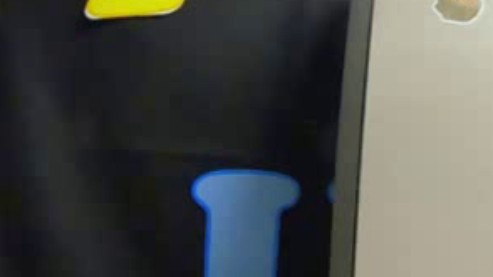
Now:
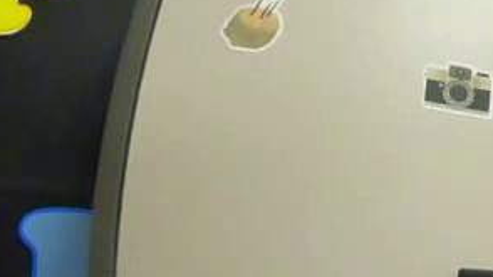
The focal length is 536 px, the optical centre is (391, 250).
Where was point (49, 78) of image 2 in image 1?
[211, 53]
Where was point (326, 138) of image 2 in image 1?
out of view
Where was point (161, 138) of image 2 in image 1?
[394, 96]
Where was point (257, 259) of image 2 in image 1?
[481, 195]
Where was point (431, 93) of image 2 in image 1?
out of view
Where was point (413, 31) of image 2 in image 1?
out of view
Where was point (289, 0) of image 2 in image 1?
out of view
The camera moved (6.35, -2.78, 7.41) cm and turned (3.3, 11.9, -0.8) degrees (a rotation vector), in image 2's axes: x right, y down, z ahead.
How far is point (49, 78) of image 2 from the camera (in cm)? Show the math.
In image 1: (211, 53)
Lens distortion: too large to triangulate
Depth ≈ 60.0 cm
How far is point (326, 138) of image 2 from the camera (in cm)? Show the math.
In image 1: out of view, so can't triangulate
Depth ≈ 31.2 cm
